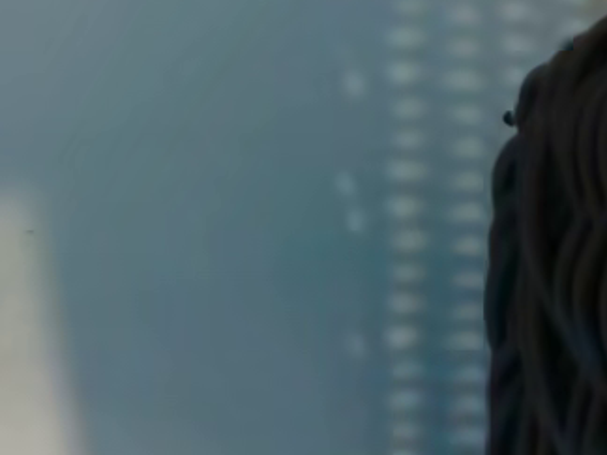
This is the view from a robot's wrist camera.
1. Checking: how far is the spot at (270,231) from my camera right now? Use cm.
16.2
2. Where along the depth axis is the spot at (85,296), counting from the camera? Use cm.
15.4
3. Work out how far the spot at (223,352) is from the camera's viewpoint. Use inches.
6.4
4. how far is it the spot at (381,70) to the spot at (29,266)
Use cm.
6.8
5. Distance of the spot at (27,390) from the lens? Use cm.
15.1
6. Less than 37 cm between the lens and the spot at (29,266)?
yes
